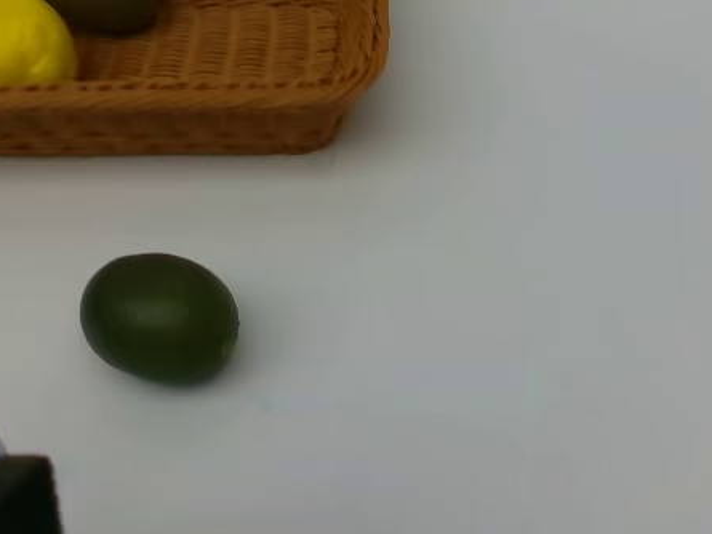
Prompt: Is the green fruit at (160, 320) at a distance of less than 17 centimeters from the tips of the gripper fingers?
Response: Nope

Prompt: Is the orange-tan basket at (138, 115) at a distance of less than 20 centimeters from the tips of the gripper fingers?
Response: Nope

